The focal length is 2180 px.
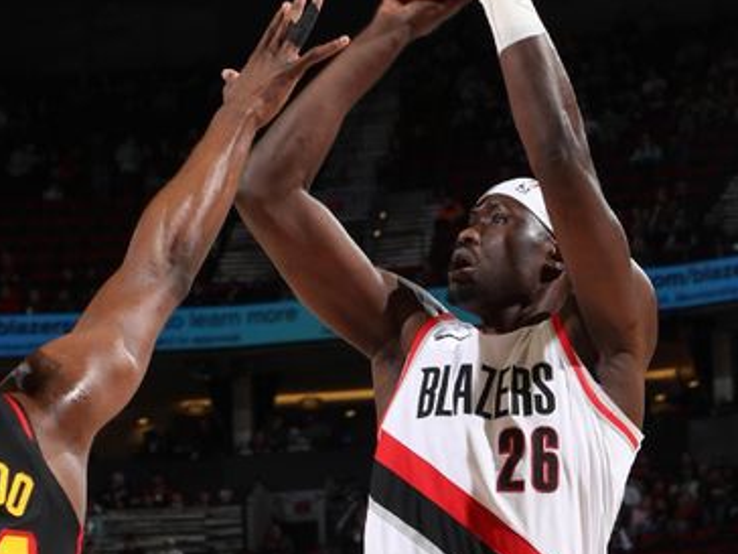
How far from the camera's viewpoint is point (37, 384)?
12.8 feet

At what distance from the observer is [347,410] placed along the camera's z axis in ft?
110

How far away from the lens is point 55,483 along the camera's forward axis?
12.5 ft

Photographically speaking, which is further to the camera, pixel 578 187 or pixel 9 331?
pixel 9 331

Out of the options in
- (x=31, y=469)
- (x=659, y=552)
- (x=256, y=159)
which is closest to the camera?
(x=31, y=469)

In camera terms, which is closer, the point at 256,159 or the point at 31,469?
the point at 31,469

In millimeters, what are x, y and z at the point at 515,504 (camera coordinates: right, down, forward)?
(339, 523, 5044)

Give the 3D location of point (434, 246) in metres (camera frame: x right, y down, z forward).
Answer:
(0.91, -0.42, 30.02)

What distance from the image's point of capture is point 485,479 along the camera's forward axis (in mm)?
5068

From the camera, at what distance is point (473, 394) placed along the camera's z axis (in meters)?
5.17

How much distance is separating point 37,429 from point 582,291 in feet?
5.49

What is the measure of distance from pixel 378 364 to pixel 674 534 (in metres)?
20.6

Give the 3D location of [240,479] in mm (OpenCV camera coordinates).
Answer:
(-1760, 2774, 30089)

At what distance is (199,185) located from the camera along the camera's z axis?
4473 mm

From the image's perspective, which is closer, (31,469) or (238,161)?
(31,469)

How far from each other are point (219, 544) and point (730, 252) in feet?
25.4

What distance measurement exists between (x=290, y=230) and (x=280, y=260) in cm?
11

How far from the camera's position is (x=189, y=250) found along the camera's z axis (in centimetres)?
435

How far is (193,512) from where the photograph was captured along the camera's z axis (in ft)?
96.5

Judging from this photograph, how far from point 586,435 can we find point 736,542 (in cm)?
2035

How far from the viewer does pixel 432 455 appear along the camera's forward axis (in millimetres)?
5145

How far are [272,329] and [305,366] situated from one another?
111 inches

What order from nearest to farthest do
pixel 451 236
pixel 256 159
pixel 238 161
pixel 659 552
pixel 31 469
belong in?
pixel 31 469 → pixel 238 161 → pixel 256 159 → pixel 659 552 → pixel 451 236
